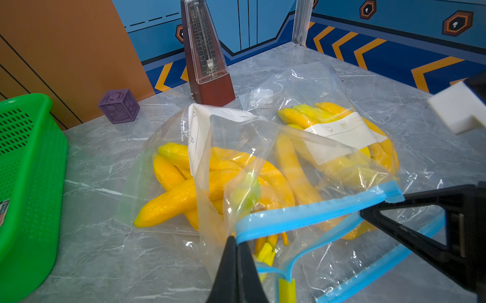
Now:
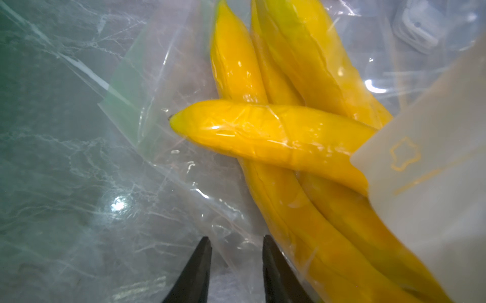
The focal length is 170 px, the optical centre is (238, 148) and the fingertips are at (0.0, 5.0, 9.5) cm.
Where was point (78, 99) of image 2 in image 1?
[103, 204]
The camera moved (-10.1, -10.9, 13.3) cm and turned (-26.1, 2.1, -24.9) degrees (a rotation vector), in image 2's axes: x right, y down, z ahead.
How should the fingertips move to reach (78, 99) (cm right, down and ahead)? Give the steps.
Match in image 1: (103, 204)
Lens distortion: small, but non-square pixels can throw off triangulation
Depth by eye ≈ 13.4 cm
Right of the camera ≈ -12.6 cm
Down from the camera ≈ -3.6 cm
From the fingertips = (right, down, depth) - fingertips = (-12.6, -3.6, 13.4) - (0.0, 5.0, 9.5) = (-12.6, -8.6, 3.9) cm
Between the fingers? no
